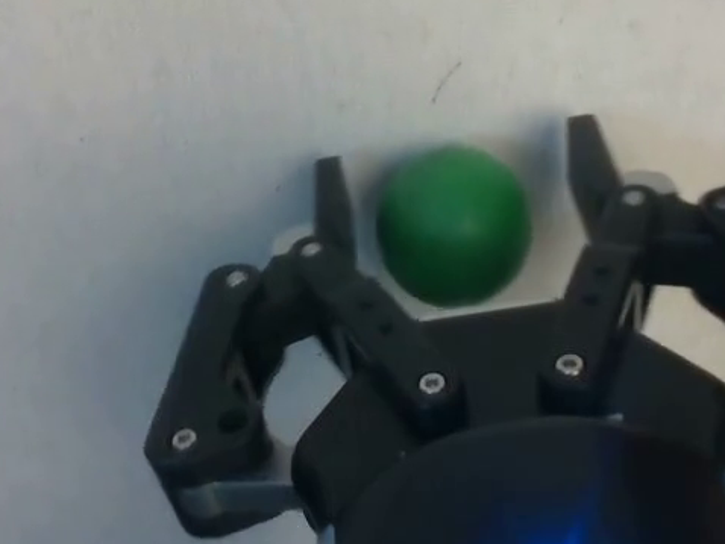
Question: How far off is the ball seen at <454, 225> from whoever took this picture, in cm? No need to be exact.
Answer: From the viewpoint of this photo, the ball seen at <454, 225> is 24 cm away.

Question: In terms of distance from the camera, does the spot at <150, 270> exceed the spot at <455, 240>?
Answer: Yes

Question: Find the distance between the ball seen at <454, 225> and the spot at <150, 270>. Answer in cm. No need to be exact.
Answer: From the ball seen at <454, 225> to the spot at <150, 270> it is 10 cm.

